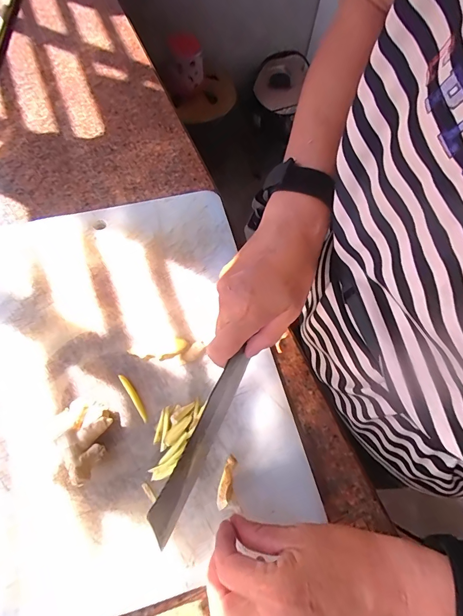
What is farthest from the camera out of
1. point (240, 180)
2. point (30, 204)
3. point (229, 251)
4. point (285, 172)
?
point (240, 180)

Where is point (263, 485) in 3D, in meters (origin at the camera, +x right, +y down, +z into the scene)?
(0.029, 0.158, 0.320)

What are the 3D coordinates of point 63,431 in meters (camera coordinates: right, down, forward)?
(-0.150, 0.111, 0.322)

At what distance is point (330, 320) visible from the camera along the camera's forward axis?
31.1 cm

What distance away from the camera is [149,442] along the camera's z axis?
33.1cm

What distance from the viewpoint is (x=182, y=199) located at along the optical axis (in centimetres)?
45.8

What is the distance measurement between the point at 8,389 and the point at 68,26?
26.66 inches

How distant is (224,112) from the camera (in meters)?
1.334

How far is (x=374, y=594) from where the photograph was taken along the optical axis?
0.221m

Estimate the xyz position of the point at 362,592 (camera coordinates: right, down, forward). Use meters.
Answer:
(0.080, 0.175, 0.221)

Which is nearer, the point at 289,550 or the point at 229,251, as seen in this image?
the point at 289,550

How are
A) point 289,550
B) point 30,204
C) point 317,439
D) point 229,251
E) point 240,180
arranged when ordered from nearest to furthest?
point 289,550 → point 317,439 → point 229,251 → point 30,204 → point 240,180

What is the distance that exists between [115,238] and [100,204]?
0.076 m

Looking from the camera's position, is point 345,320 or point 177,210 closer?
point 345,320

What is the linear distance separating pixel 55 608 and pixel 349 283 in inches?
13.42

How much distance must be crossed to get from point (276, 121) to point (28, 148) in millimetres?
1334

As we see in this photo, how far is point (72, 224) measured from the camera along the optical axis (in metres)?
0.438

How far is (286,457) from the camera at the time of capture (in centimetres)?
33.2

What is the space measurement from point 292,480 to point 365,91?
12.30 inches

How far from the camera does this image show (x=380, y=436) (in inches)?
12.49

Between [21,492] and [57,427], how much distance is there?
6.0 cm

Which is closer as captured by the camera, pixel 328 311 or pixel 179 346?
pixel 328 311

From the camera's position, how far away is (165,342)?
37.2 cm
